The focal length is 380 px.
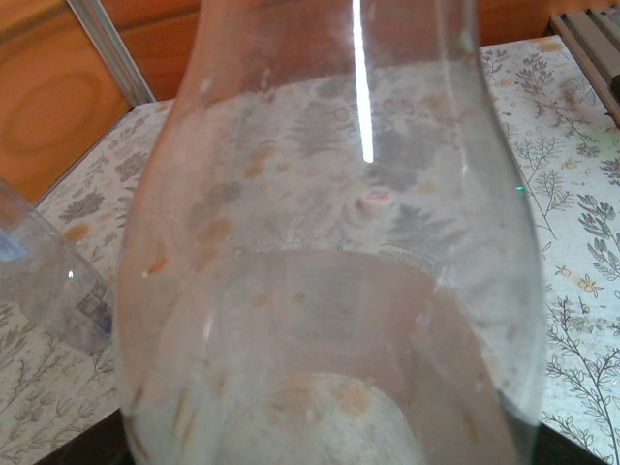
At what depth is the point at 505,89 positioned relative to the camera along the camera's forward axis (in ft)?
1.448

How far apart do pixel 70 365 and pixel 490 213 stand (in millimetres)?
365

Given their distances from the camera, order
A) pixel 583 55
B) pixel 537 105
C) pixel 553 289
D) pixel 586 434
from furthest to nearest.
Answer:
pixel 583 55 > pixel 537 105 > pixel 553 289 > pixel 586 434

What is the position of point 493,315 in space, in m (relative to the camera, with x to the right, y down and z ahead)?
(0.114, 0.052, 0.235)

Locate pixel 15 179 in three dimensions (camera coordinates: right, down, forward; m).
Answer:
(-0.440, -0.077, 0.556)

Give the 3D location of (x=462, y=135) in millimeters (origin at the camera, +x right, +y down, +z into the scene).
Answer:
(149, -94, 368)

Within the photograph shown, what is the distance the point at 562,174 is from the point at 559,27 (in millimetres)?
318

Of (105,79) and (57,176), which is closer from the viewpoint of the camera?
(57,176)

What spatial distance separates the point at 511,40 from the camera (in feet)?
1.865

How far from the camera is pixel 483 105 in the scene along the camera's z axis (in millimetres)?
414

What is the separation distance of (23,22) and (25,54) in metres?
0.047

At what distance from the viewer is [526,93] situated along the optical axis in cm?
42.4

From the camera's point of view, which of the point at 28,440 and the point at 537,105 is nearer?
the point at 28,440

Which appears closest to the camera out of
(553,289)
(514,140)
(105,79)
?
(553,289)

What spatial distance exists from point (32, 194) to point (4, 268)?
411 mm

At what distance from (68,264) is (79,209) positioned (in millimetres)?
259

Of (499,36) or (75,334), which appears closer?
(75,334)

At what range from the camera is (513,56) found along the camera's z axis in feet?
1.607

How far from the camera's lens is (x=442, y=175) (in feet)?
1.065

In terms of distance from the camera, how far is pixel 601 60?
427 millimetres

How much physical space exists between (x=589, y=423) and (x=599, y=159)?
0.235 metres

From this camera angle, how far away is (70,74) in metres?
0.643

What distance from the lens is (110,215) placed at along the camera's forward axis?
465 millimetres
